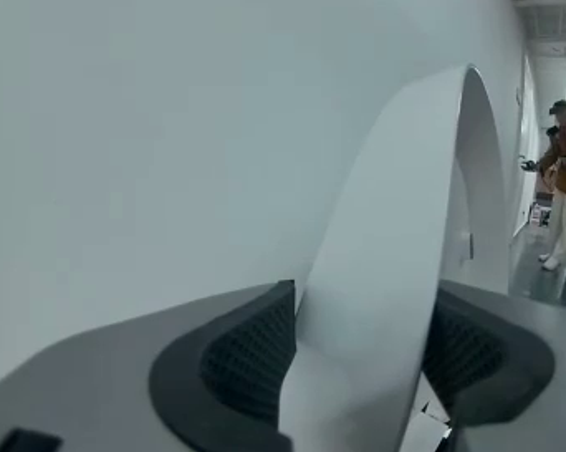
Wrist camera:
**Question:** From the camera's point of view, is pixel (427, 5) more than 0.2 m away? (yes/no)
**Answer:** yes

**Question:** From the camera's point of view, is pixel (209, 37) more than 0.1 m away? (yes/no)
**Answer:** yes

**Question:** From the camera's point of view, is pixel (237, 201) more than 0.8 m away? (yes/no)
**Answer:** no

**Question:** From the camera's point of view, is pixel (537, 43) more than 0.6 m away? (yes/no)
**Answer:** yes

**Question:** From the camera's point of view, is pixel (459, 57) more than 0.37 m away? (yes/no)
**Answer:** yes

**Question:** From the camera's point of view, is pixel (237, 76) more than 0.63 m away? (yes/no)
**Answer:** no

